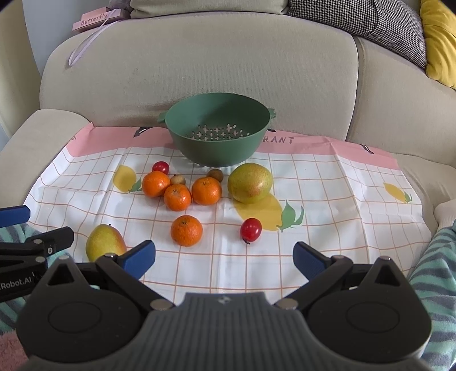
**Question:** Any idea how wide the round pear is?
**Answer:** 6.5 centimeters

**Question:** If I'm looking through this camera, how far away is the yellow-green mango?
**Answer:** 25.1 centimeters

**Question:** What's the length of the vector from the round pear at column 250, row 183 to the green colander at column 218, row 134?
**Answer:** 20.3 centimeters

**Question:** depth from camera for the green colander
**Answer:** 47.1 centimeters

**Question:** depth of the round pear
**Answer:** 31.2 centimeters

